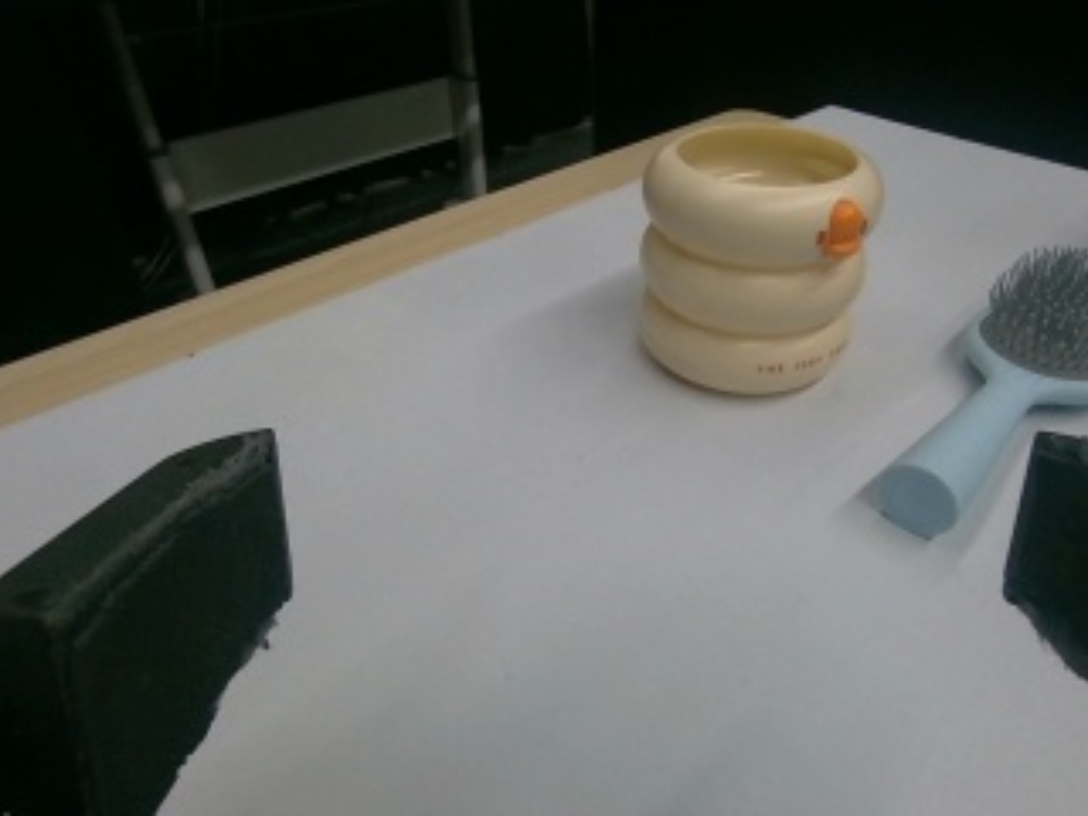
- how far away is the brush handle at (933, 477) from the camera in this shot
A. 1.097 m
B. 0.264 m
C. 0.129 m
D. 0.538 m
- B.
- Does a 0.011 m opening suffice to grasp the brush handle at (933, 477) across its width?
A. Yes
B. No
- B.
